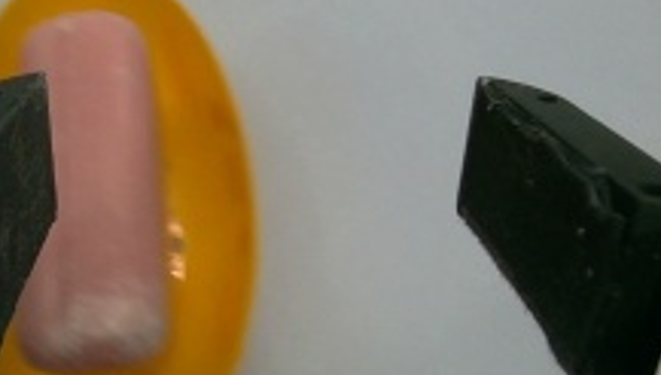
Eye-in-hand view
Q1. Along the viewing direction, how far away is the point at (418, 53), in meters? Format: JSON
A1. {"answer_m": 0.25}

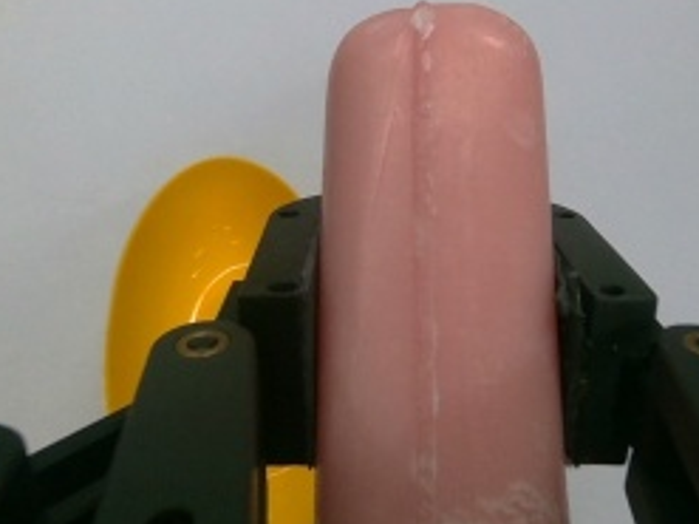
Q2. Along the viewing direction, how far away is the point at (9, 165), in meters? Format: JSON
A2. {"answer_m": 0.28}

